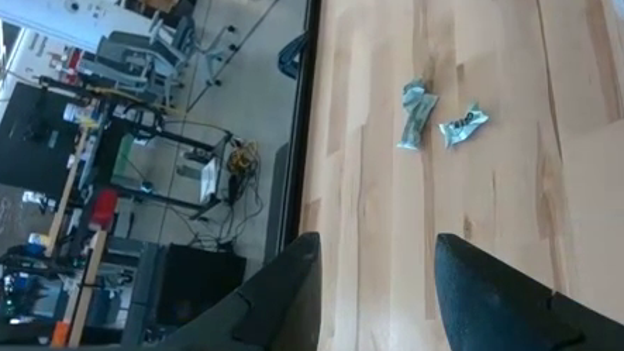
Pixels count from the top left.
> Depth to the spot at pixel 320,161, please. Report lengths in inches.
23.2
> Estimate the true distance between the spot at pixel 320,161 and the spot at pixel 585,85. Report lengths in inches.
13.5
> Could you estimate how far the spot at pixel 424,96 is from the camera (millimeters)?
429
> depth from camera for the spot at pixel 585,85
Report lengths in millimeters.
297
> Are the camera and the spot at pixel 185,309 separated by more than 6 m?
No
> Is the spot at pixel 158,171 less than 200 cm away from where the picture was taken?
No
